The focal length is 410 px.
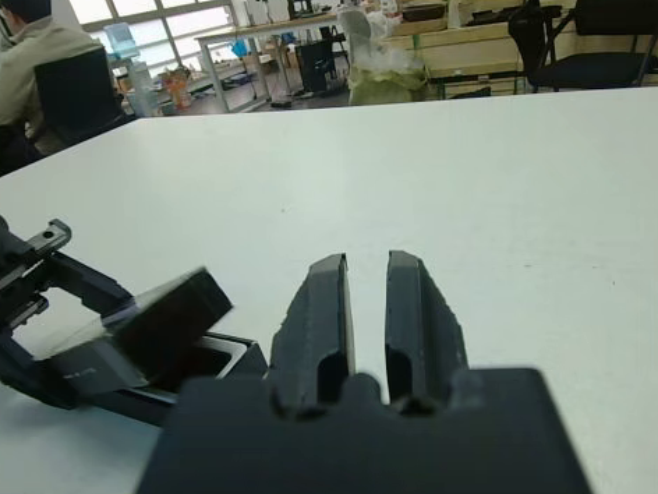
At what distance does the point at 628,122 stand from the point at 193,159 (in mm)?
569

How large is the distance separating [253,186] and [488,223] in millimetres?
281

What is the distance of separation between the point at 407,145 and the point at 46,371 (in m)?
0.418

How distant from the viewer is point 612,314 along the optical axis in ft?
0.661

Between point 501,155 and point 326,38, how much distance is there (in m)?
4.027

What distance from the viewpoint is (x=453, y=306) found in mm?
236

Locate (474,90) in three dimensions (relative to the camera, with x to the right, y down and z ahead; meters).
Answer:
(0.923, -0.992, 2.626)

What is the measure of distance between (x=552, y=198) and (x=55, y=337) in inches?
15.17

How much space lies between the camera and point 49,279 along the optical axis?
0.263m

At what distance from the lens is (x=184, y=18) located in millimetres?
4580

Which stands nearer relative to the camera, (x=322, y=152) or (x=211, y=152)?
(x=322, y=152)

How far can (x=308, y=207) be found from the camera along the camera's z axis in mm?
407

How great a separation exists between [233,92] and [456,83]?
284.1 centimetres

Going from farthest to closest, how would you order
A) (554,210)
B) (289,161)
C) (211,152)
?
(211,152) → (289,161) → (554,210)

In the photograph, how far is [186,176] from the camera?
22.72 inches

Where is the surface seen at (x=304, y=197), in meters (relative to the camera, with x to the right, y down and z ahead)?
(-0.024, -0.050, 0.431)

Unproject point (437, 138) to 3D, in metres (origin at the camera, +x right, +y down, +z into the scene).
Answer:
(0.133, -0.133, 0.511)

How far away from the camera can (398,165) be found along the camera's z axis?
1.494 feet

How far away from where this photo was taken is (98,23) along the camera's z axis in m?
3.972

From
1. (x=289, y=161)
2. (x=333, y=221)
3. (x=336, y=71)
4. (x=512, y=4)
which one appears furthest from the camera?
(x=336, y=71)

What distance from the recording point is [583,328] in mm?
198

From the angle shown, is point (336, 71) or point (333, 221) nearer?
point (333, 221)

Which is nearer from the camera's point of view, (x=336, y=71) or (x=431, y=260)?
(x=431, y=260)
